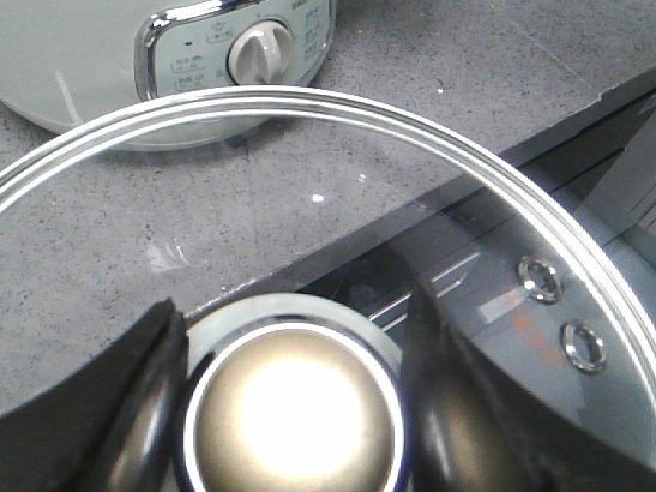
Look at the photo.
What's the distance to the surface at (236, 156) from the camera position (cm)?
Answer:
38.2cm
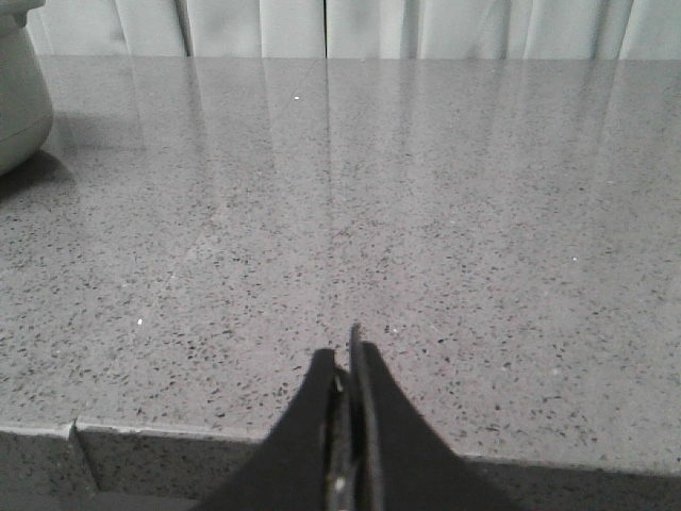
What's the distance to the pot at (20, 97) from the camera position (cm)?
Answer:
36.0cm
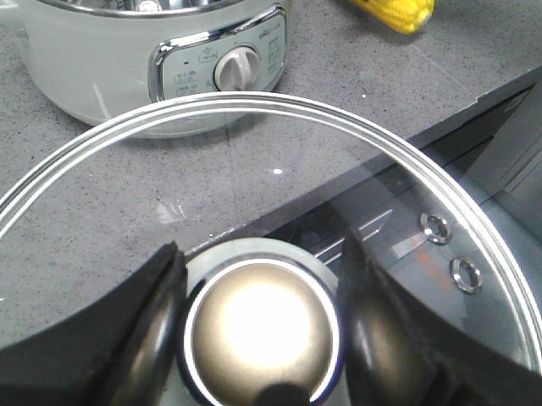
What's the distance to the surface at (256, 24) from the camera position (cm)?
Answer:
30.8cm
